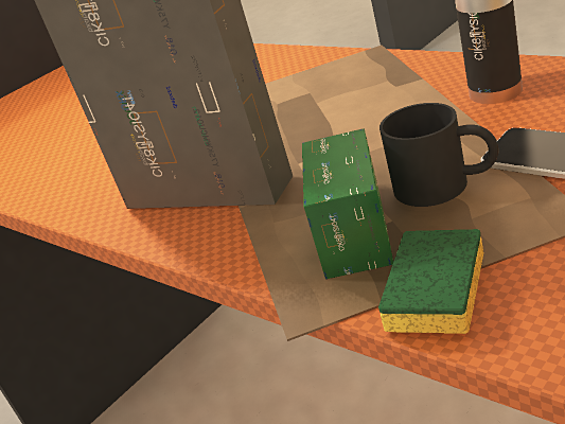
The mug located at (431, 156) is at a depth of 709mm.
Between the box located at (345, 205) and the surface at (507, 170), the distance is 211mm.
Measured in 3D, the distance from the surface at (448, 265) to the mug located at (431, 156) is 139mm.
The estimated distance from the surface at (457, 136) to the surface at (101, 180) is 496mm.
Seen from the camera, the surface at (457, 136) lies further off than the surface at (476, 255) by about 103mm.
